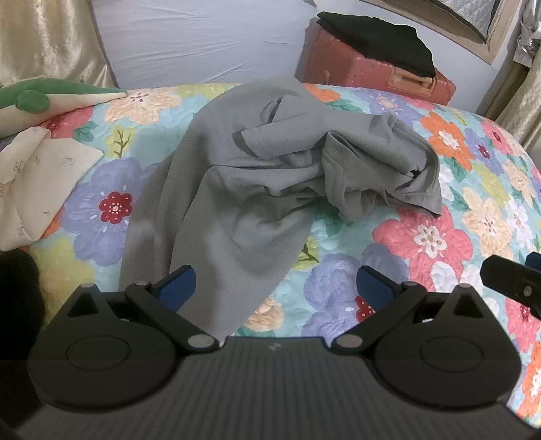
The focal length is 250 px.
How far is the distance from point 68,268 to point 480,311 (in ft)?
1.020

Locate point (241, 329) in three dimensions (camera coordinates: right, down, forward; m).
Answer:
(-0.030, 0.103, 0.216)

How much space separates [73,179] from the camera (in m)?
0.233

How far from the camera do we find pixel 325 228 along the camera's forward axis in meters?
0.287

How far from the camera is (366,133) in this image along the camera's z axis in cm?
31.0

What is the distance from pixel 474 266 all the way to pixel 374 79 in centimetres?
47.6

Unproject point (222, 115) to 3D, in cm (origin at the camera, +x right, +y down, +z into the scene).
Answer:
(-6.6, -13.0, 30.0)

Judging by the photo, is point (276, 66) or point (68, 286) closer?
point (68, 286)

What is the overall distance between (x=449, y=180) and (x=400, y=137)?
152 mm

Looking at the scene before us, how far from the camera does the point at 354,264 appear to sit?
10.55 inches

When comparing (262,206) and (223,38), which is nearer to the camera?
(262,206)

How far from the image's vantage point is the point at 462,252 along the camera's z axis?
0.983 ft

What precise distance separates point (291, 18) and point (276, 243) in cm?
71.1

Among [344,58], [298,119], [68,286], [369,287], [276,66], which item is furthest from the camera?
[276,66]

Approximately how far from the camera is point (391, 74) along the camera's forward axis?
1.683ft

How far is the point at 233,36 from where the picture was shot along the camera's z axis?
1.977 ft

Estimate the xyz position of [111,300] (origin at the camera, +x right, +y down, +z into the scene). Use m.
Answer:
(-0.063, 0.031, 0.078)

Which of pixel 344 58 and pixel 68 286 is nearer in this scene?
pixel 68 286

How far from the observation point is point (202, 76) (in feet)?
2.244

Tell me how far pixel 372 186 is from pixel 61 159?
398 millimetres

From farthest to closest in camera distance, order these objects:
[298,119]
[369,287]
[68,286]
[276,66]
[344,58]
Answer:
[276,66], [344,58], [298,119], [68,286], [369,287]

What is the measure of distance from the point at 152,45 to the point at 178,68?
0.118 metres

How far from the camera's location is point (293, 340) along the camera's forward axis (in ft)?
0.207
